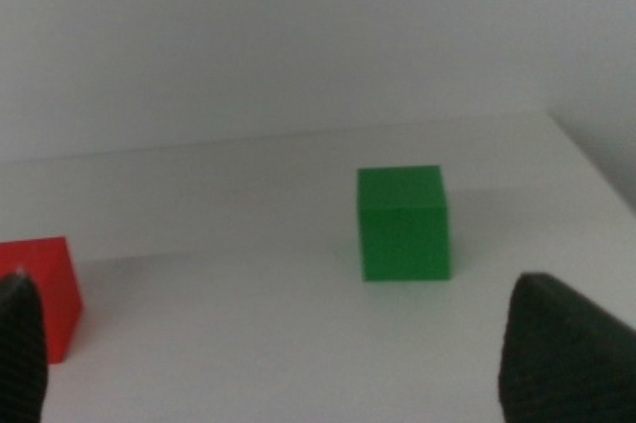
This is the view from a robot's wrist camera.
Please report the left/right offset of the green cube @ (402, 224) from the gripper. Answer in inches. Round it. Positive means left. -3
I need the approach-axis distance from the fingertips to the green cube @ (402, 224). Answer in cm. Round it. 28
